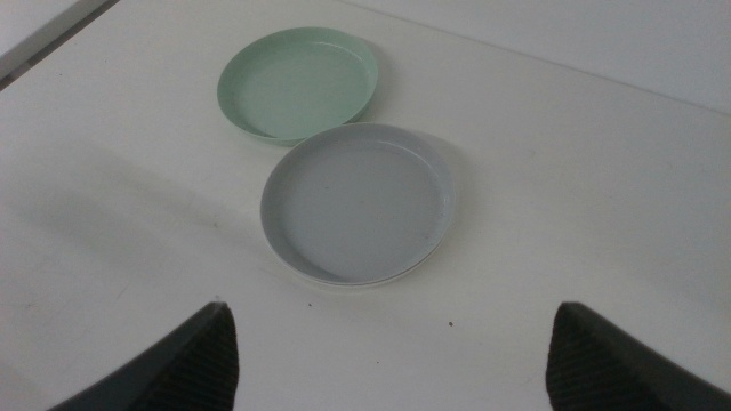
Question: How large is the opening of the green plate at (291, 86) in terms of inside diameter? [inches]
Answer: 6.5

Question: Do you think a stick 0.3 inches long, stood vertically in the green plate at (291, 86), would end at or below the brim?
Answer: Yes.

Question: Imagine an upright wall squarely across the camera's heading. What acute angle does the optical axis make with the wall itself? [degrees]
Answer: 34

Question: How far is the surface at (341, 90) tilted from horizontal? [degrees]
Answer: 1

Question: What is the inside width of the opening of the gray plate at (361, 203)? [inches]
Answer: 6.6

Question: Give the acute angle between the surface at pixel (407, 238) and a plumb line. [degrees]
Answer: 89

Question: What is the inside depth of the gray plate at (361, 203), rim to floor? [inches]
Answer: 0.5

